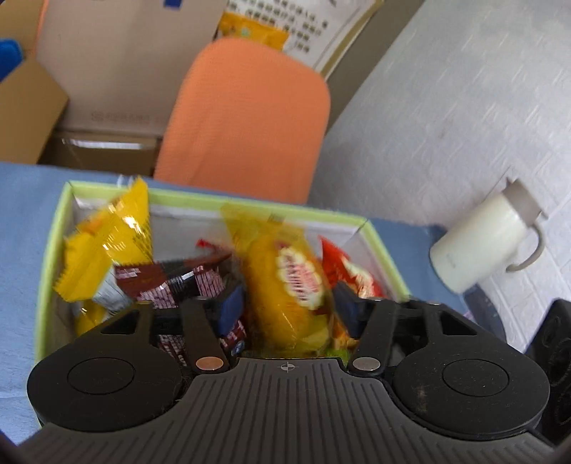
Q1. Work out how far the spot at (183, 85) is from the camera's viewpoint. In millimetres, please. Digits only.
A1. 440

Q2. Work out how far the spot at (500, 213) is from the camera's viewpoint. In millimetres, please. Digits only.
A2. 386

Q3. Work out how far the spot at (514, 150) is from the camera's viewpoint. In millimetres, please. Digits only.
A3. 448

